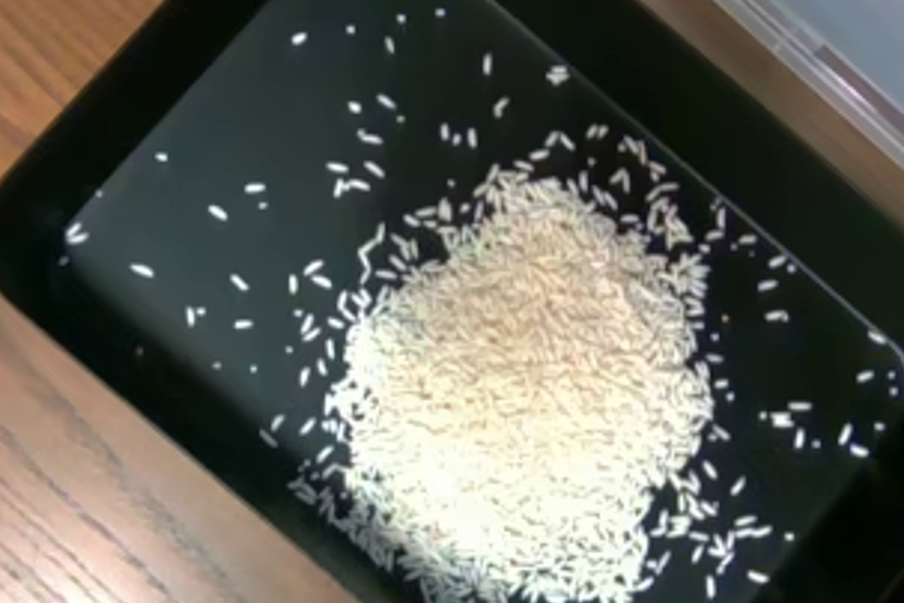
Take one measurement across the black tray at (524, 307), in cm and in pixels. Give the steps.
True span: about 19.5 cm
Endpoints: (314, 555), (721, 78)
Span in pixels = sqrt((721 - 314)^2 + (555 - 78)^2) = 627 px
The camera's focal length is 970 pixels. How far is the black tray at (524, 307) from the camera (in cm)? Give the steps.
Distance from the camera = focal length * true span / span in pixels = 970 * 19.5 / 627 = 30.2 cm
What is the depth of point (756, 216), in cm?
31.9
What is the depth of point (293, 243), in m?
0.311
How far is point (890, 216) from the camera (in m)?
0.297
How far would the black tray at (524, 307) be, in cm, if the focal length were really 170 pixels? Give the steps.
Distance from the camera = focal length * true span / span in pixels = 170 * 19.5 / 627 = 5.3 cm
